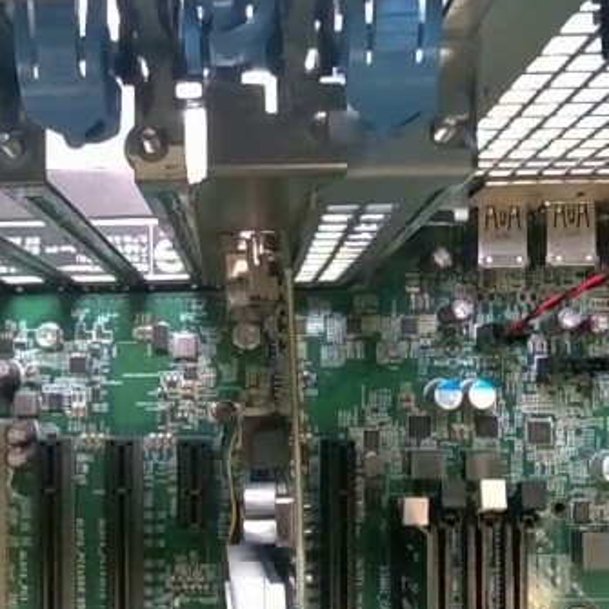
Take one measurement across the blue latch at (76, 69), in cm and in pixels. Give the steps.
Actual size ~ 1.1 cm
Edge pixels: (18, 76), (110, 66)
Apparent size = sqrt((110 - 18)**2 + (76 - 66)**2) = 93 px
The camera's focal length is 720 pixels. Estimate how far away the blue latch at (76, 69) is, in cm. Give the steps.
Distance = focal length * actual size / apparent size = 720 * 1.1 / 93 = 8.5 cm
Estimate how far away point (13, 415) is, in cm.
21.4
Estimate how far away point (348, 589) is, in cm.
20.2
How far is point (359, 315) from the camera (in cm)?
20.9
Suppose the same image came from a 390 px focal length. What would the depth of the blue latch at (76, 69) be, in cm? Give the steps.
Distance = focal length * actual size / apparent size = 390 * 1.1 / 93 = 4.6 cm
